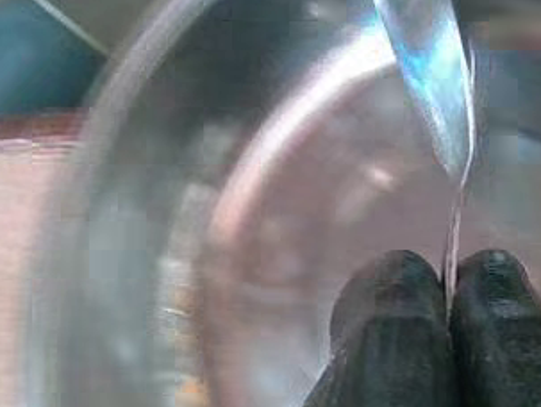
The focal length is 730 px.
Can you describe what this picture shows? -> Two dark gripper fingers hold a thin, shiny metal object over a rounded, shiny, greyish vessel or basin.
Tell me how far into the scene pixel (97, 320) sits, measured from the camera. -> Roughly 5.9 inches from the viewpoint.
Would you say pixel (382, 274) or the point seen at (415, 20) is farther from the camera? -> The point seen at (415, 20) is farther.
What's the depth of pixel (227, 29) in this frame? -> About 6.0 inches.
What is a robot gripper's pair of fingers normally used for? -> They are used to grasp and hold objects.
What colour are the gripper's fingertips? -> Black or very dark grey
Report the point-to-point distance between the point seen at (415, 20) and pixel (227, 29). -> 1.8 inches or so.
